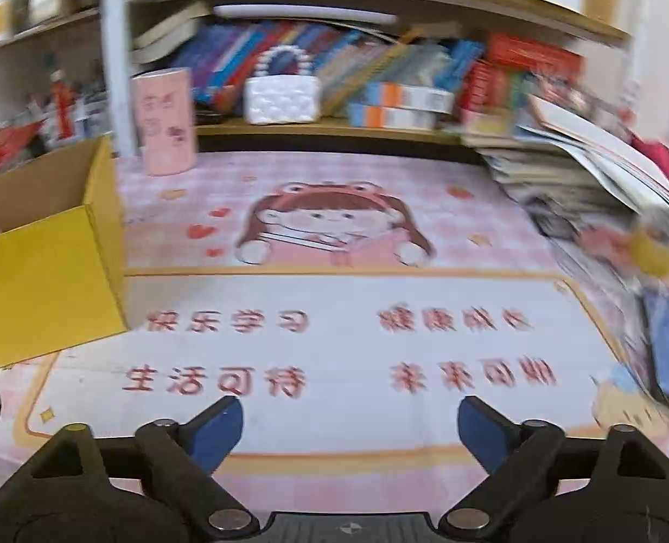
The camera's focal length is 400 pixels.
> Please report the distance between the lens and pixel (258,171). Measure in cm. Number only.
59.5
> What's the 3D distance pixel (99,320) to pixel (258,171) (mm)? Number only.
369
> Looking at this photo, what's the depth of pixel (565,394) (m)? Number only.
0.269
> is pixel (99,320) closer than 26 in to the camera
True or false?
True
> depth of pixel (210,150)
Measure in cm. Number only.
70.9
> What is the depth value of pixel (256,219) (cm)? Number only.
47.1
